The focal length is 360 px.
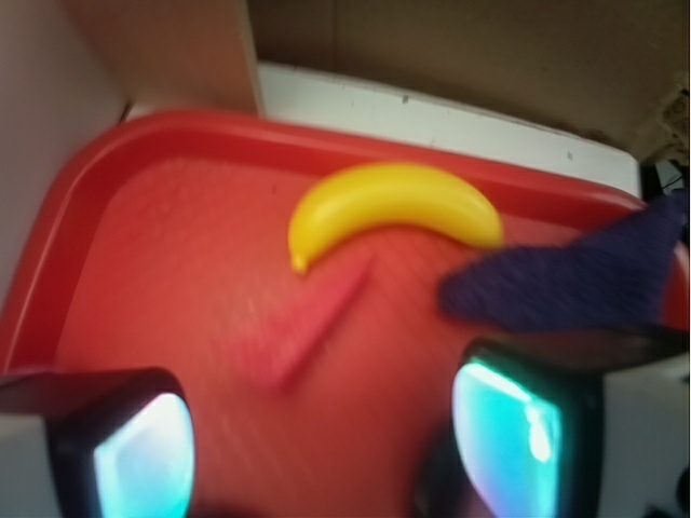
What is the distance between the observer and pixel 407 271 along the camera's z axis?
0.509 feet

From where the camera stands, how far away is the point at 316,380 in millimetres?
142

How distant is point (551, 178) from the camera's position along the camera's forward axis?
0.507 ft

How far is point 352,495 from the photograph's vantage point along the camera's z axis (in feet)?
0.429

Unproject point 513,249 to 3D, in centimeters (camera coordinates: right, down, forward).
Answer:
(7.4, -0.6, 14.0)

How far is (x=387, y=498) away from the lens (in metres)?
0.131

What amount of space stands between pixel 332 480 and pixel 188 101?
0.583 ft

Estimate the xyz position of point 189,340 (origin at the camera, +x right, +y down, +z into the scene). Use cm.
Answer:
(-5.6, 3.1, 14.3)

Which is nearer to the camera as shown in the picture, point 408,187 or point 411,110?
point 408,187

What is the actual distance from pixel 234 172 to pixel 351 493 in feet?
0.467

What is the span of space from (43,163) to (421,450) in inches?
7.64

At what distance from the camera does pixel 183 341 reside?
143 mm

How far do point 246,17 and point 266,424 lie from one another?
0.509 feet

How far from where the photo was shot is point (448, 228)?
0.149 metres

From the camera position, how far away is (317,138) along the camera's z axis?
15.3 centimetres

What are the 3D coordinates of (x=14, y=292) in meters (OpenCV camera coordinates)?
(-0.125, 0.011, 0.131)

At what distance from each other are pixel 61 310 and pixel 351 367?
0.122 meters

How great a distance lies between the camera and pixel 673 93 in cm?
14.9

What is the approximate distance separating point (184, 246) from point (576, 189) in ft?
0.575

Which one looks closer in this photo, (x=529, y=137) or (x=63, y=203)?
(x=63, y=203)
